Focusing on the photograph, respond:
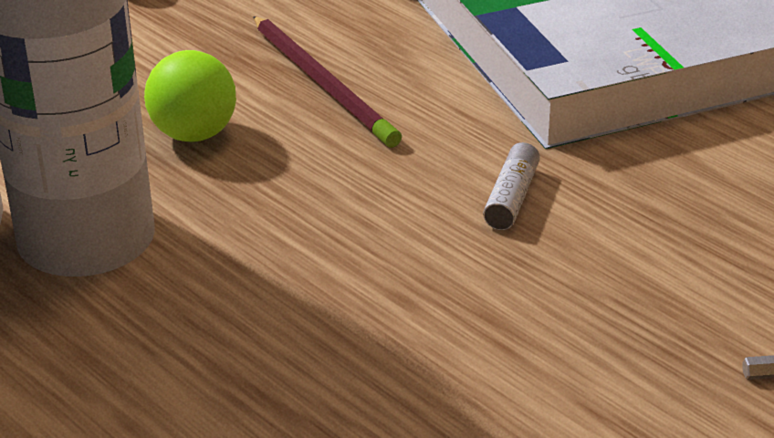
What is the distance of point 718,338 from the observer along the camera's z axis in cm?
62.6

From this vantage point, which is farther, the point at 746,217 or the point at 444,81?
the point at 444,81

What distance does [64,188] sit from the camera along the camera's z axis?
2.084ft

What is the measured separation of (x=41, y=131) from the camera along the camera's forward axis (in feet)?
2.031

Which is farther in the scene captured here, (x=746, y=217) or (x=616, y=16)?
(x=616, y=16)

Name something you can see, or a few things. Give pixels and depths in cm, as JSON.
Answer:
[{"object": "battery", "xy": [511, 186], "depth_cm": 68.8}, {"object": "pencil", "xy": [329, 83], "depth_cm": 77.1}]

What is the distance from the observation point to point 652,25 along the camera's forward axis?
0.773 meters

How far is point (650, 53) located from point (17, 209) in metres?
0.306

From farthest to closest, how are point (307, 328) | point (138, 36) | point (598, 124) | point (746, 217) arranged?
point (138, 36), point (598, 124), point (746, 217), point (307, 328)

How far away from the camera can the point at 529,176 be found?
27.61 inches

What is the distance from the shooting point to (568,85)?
2.389ft

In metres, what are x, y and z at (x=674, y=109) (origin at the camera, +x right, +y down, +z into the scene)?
(0.138, -0.052, 0.755)

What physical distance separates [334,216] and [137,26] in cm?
20.4

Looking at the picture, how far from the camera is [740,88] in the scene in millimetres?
763

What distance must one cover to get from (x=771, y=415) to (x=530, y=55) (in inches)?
9.21

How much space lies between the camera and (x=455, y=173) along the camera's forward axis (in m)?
0.721

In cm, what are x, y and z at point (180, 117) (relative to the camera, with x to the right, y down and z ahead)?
(-9.5, -4.7, 71.9)

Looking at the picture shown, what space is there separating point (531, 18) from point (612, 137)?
0.258ft
